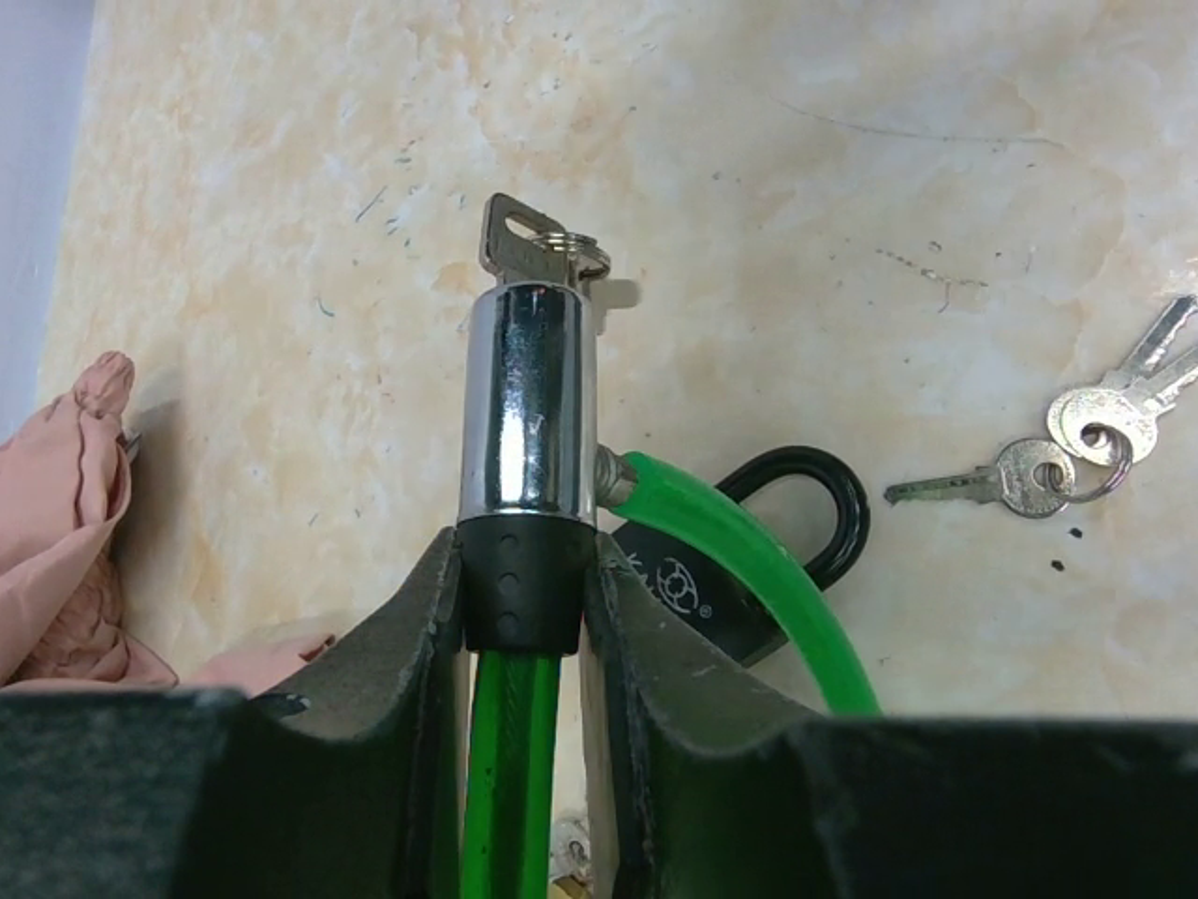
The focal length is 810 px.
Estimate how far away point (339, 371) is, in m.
0.38
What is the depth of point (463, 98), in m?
0.36
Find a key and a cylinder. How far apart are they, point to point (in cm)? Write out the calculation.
Key: pixel (1004, 482), depth: about 20.2 cm
Cylinder: pixel (530, 326), depth: about 12.8 cm
Gap across the image: about 12.2 cm
Depth gap = 20.2 - 12.8 = 7.4 cm
Total distance = sqrt(gap across the image^2 + depth gap^2) = sqrt(12.2^2 + 7.4^2) = 14.3 cm
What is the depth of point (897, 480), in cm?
21.9
